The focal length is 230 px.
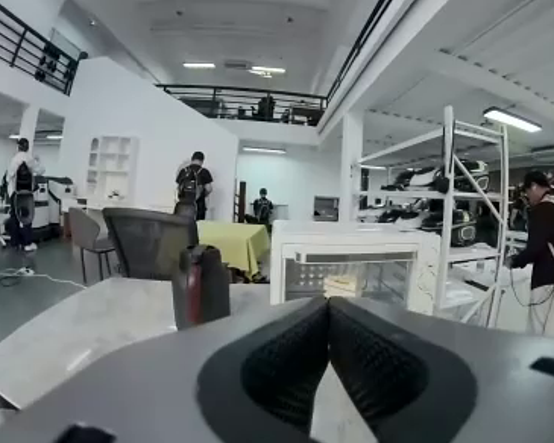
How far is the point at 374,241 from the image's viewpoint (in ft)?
1.59

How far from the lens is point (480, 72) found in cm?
152.8

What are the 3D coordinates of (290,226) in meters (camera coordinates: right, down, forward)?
(0.035, 0.014, 0.603)

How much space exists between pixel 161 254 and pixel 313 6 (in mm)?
6126

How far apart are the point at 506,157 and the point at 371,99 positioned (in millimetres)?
1791

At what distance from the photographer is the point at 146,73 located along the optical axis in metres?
6.04

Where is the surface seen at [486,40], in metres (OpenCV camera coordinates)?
(1.810, -1.602, 1.107)

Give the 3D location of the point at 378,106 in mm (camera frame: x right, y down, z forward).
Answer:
(1615, -1866, 3177)

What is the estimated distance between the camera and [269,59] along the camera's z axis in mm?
5961

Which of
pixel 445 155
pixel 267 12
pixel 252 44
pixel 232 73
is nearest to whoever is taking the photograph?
pixel 445 155

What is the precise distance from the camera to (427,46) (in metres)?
1.23

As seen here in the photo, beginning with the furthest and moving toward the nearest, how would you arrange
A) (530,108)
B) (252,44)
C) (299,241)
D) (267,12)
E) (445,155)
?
(252,44) > (267,12) > (530,108) > (445,155) > (299,241)

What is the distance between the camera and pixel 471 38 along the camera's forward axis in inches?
46.21

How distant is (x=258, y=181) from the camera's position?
18.344ft

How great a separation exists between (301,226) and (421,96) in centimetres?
321.7

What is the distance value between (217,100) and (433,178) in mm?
5378

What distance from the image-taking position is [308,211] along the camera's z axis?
5.71 metres

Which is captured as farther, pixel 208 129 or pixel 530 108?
pixel 208 129

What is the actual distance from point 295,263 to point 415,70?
2420 millimetres

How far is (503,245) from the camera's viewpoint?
1183mm

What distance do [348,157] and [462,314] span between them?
7.894 ft

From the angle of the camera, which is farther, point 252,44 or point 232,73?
point 232,73

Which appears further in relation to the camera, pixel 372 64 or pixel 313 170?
pixel 313 170
